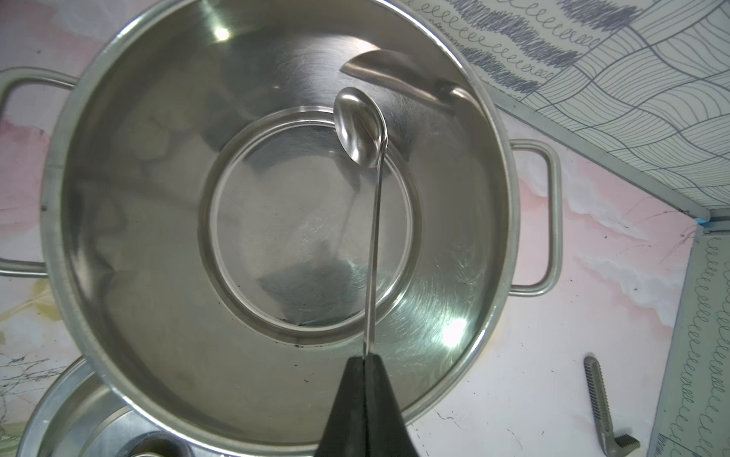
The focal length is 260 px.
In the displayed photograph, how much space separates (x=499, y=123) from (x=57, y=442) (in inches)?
18.93

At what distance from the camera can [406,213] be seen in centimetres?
32.5

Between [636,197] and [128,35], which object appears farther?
[636,197]

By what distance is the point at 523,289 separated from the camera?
0.17 meters

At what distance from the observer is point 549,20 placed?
0.910 ft

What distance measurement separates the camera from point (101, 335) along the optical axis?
128 millimetres

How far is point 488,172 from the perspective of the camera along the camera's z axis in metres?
0.18

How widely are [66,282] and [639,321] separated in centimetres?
61.4

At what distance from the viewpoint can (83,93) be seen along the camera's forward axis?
0.429 ft

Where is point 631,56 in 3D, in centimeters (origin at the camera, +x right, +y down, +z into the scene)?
(29.4, -16.9, 27.7)

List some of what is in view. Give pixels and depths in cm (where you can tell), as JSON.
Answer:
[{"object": "pot", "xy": [131, 245]}, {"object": "spoon", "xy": [361, 130], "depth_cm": 23.8}]

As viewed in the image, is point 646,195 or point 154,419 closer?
point 154,419

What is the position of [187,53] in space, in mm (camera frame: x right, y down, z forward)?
(-112, -102, 164)

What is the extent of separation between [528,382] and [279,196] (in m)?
0.39

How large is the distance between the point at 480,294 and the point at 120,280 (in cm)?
22.8

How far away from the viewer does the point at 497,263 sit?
0.17 metres

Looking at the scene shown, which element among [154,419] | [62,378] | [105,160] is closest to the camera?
[154,419]

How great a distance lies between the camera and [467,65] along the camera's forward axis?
0.554 feet
